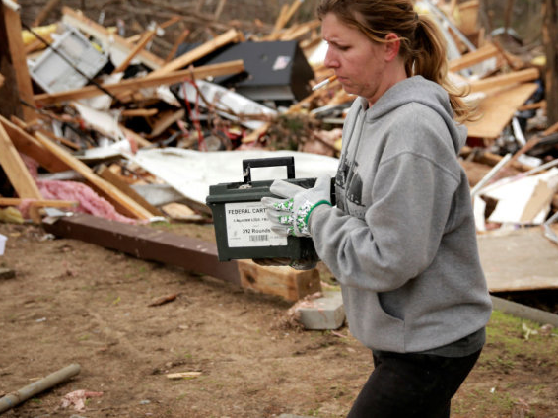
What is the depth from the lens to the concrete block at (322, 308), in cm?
449.6
